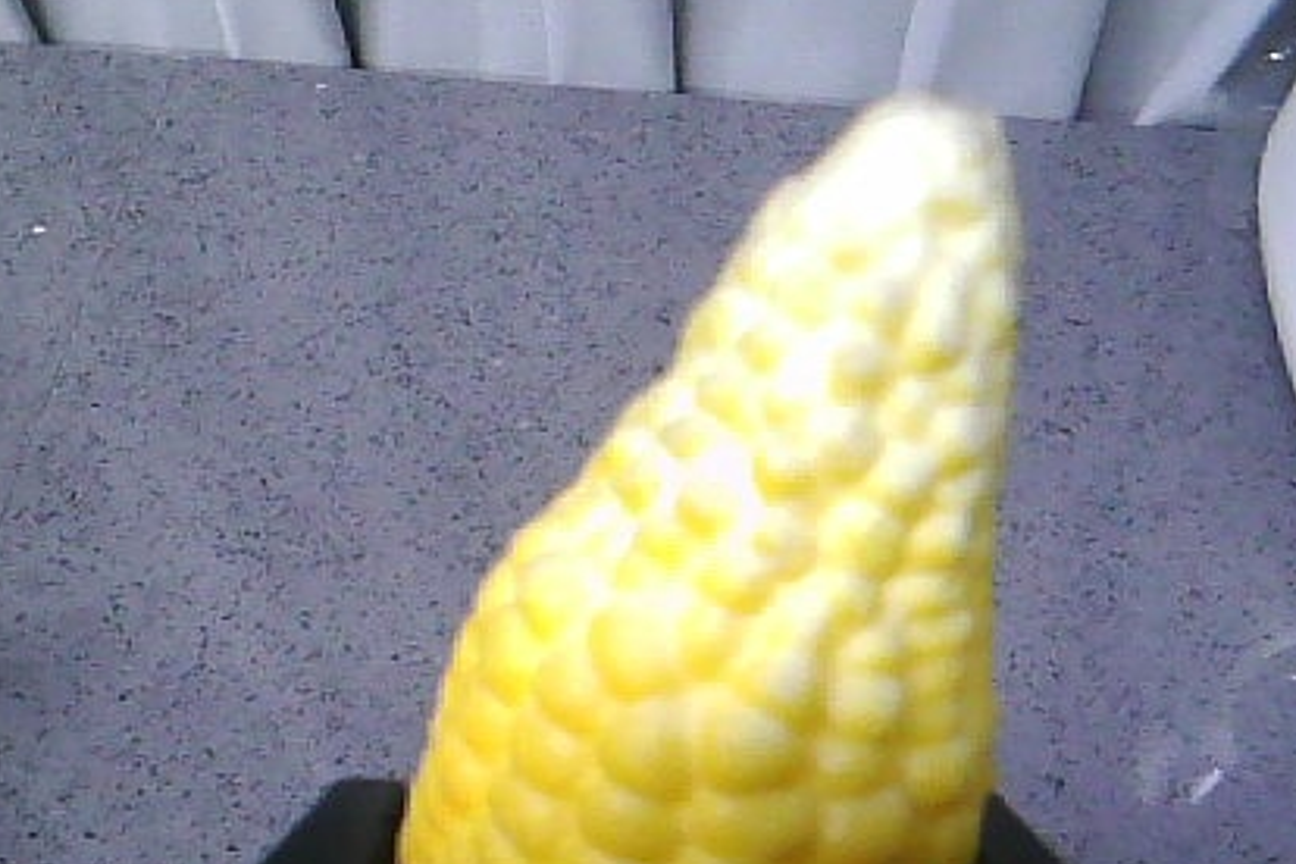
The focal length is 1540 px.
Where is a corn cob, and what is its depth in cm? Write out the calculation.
Location: (705, 777)
Endpoints: (445, 677), (992, 750)
Size in pixels = √((992 − 445)² + (750 − 677)²) = 552 px
Physical size ≈ 3.6 cm
Depth = focal length × physical size / size in pixels = 1540 × 3.6 / 552 = 10.0 cm
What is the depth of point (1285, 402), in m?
0.510
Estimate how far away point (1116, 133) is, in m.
0.577
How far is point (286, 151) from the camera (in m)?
0.581
